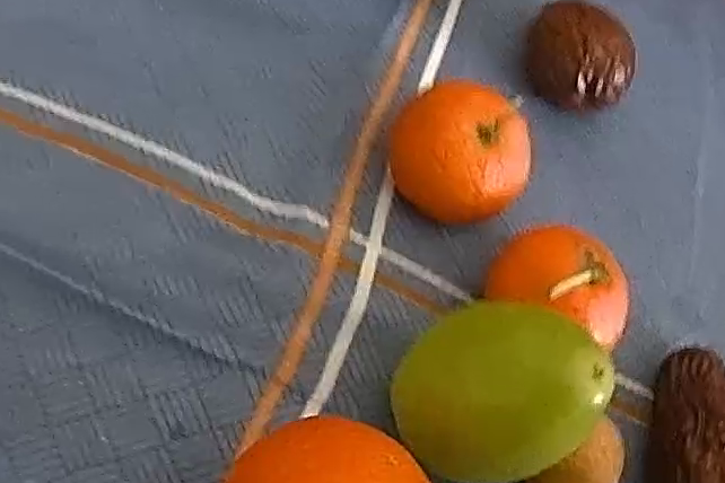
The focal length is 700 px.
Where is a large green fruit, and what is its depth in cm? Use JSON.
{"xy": [498, 392], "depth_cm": 12.1}
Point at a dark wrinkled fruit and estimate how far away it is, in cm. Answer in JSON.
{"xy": [579, 51], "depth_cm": 17.7}
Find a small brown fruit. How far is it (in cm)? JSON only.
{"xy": [586, 479], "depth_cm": 14.4}
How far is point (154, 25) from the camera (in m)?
0.17
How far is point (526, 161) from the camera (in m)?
0.16
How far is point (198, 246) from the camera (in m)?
0.15
